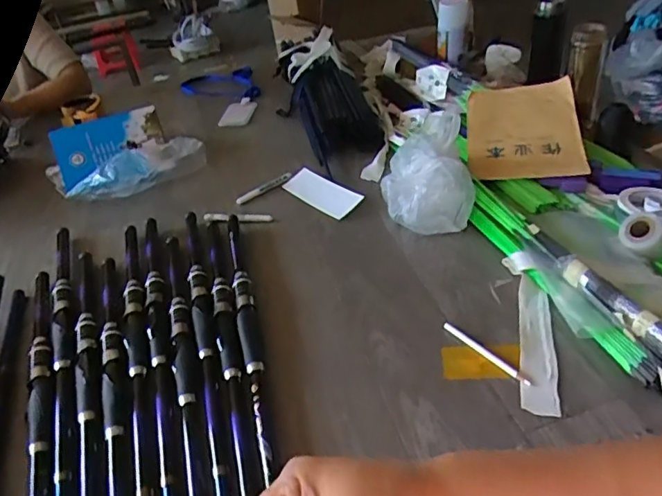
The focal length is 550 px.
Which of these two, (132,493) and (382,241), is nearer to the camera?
(132,493)

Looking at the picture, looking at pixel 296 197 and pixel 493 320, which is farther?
pixel 296 197

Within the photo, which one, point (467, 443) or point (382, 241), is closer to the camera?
point (467, 443)

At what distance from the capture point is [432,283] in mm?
768

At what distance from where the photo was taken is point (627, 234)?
718 mm

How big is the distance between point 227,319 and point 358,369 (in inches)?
7.54

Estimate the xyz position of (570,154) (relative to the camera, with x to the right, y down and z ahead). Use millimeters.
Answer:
(402, -157, 925)

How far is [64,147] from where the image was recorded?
1.07m

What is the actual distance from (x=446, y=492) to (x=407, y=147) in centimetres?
69.9

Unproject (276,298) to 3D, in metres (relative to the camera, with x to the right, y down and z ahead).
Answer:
(-0.075, 0.071, 0.765)

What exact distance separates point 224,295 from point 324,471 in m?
0.49

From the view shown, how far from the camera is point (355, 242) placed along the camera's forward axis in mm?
876

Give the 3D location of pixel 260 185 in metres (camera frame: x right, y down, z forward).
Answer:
(-0.130, -0.116, 1.017)

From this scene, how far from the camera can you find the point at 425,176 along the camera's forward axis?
0.85 metres

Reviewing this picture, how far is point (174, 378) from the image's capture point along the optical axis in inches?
26.27

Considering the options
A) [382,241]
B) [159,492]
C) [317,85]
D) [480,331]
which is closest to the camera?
[159,492]

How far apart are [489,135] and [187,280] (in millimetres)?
575

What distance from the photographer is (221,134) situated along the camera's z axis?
120.5 cm

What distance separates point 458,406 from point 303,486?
345mm

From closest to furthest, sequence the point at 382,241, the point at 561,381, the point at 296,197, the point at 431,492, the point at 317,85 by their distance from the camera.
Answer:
the point at 431,492 → the point at 561,381 → the point at 382,241 → the point at 296,197 → the point at 317,85

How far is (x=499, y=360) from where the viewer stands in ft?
2.12

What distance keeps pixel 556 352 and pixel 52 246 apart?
792 mm

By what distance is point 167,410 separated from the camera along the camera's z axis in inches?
24.80
